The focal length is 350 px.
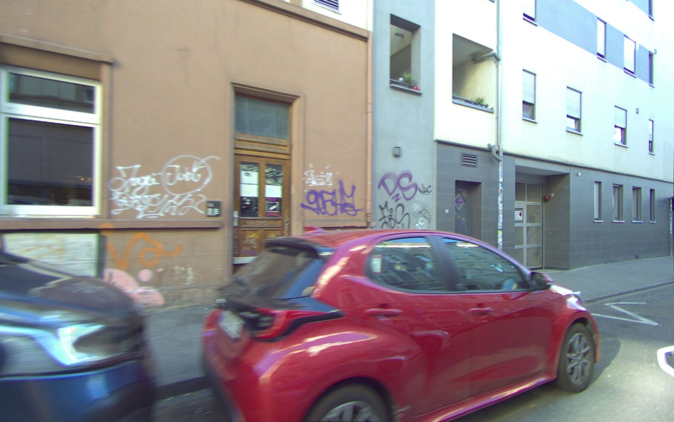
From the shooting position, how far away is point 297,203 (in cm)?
641

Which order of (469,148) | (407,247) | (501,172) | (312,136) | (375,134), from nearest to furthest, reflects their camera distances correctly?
(407,247) → (312,136) → (375,134) → (469,148) → (501,172)

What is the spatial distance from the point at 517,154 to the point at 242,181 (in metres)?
7.97

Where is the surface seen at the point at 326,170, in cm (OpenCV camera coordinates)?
(-25, -81, 674)

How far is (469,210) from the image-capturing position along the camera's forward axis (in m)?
9.36

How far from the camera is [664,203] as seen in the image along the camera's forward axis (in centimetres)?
1604

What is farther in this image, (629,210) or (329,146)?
(629,210)

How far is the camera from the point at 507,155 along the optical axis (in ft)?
32.0

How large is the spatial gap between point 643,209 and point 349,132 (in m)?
15.2

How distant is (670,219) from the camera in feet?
54.9

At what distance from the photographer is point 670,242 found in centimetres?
1686

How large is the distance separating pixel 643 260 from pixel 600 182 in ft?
10.7

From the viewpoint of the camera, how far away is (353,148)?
7.04 metres

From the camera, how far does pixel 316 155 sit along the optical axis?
6.60m

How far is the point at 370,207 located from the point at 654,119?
1634cm

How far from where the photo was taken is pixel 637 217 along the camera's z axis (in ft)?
47.3

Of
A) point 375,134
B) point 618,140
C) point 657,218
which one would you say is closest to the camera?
point 375,134

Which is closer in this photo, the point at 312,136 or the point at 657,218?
the point at 312,136

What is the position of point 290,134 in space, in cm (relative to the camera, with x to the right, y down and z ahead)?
(-92, -140, 642)

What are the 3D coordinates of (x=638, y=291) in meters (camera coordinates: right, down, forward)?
(6.99, 1.74, 8.07)

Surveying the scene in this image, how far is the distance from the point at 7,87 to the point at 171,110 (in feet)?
6.98

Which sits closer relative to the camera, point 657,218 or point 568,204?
point 568,204

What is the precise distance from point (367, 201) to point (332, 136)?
145 cm
